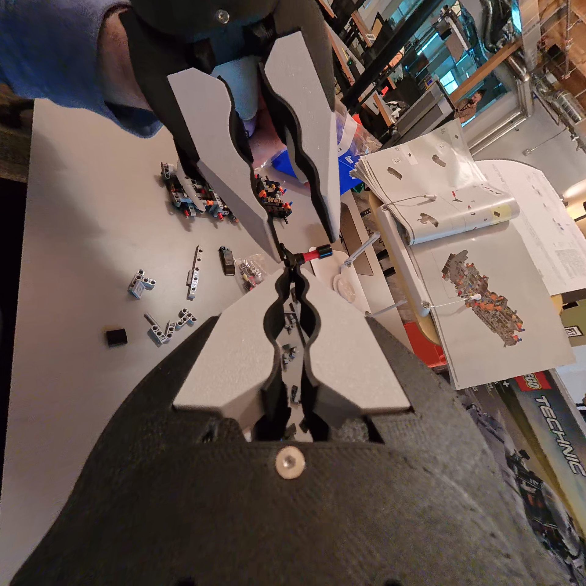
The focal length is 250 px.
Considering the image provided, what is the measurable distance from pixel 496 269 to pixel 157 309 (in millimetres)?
526

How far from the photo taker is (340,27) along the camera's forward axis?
4.303 m

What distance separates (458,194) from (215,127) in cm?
47.9

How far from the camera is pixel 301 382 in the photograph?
39.0 centimetres

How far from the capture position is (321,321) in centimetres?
9.2

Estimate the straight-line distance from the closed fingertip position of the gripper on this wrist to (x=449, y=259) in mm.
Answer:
384

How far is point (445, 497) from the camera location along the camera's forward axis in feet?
0.148

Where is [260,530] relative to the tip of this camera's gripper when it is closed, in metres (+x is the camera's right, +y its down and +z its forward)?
(-0.006, 0.054, -0.112)

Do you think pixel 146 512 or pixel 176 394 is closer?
pixel 146 512

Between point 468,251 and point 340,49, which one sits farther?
point 340,49

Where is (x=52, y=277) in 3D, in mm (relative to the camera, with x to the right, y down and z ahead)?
(-244, -16, 249)

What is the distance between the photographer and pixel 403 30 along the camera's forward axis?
844 millimetres

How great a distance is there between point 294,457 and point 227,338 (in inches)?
1.73

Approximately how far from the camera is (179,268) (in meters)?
0.340

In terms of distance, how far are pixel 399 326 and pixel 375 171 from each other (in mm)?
420

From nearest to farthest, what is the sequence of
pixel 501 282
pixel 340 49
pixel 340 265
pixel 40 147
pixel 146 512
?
pixel 146 512, pixel 40 147, pixel 501 282, pixel 340 265, pixel 340 49

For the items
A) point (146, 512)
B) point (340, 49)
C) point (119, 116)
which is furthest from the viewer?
point (340, 49)

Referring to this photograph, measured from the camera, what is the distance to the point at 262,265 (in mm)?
439

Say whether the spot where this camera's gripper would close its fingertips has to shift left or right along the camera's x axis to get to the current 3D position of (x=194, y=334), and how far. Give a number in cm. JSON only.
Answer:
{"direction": "left", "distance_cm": 3.5}

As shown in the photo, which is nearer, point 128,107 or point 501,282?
point 128,107

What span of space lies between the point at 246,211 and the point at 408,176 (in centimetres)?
46.6

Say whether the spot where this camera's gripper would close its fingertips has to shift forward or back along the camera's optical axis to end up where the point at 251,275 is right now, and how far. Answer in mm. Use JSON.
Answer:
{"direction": "forward", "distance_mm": 262}

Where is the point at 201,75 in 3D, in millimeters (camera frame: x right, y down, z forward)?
(-44, -105, 119)

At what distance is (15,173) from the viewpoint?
2.905 feet

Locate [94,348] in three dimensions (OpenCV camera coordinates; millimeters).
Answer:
(-200, 56, 248)

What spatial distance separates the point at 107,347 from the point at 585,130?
7967 millimetres

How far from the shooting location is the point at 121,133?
363 mm
